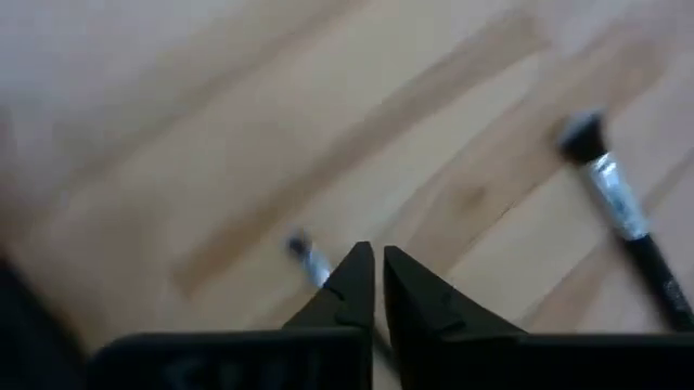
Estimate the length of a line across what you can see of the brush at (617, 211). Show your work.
Physical size ~ 12.3 cm
Endpoints: (574, 115), (668, 322)
Size in pixels = sqrt((668 - 574)**2 + (322 - 115)**2) = 227 px
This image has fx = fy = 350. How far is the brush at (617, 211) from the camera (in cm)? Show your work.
Distance = focal length * physical size / size in pixels = 350 * 12.3 / 227 = 19.0 cm
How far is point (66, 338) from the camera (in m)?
0.151
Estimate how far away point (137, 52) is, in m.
0.168
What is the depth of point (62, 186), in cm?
15.9
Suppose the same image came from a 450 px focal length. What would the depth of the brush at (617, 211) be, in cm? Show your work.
Distance = focal length * physical size / size in pixels = 450 * 12.3 / 227 = 24.4 cm
